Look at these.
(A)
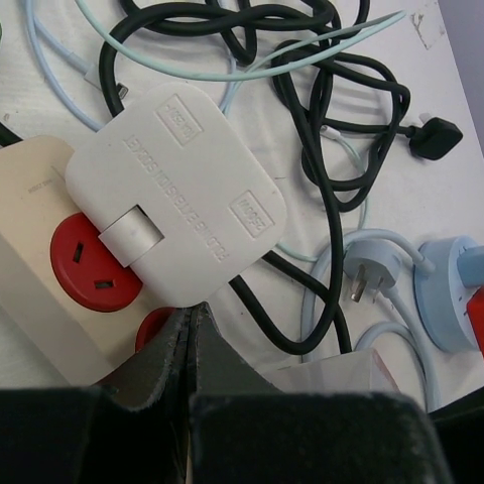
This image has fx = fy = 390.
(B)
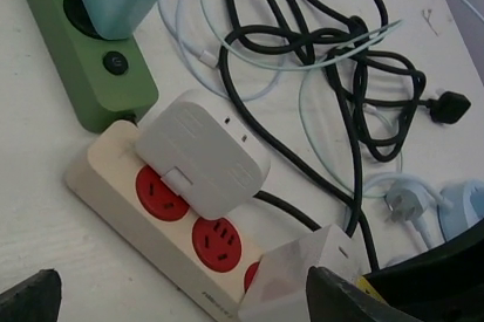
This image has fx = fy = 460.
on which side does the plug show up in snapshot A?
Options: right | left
right

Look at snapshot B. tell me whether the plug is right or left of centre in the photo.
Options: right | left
right

